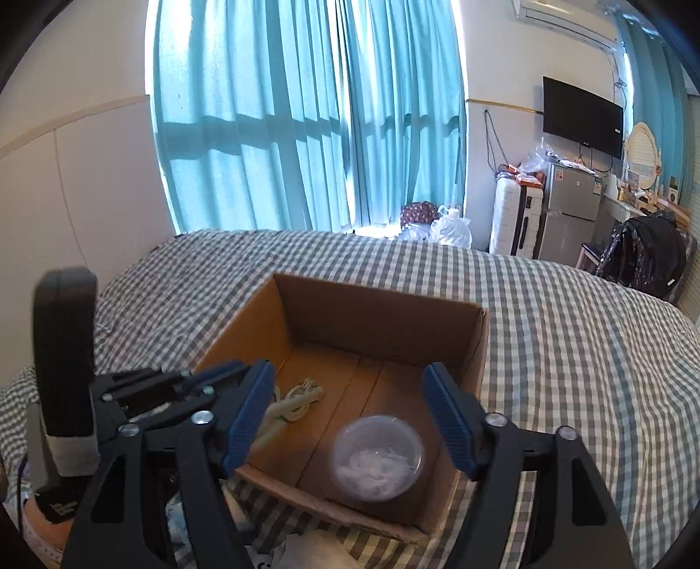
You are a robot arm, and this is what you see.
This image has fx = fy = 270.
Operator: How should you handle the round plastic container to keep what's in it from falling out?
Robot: Grip it gently and keep it upright.
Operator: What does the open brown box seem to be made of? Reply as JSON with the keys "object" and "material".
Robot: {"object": "open brown box", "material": "cardboard"}
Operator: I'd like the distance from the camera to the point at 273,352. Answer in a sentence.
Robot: That's 0.303 m.
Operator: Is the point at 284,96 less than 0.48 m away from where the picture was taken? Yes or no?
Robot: No.
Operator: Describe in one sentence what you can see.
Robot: An open box with a round translucent container and a pale cord in it sits on a checked bedspread, with gripper jaws in front and a bedroom with teal curtains, a suitcase, a small fridge and a wall-mounted screen behind.
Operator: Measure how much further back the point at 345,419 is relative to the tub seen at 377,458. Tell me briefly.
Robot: by 0.107 m
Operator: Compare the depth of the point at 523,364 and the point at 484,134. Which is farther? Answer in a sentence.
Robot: The point at 484,134 is deeper.
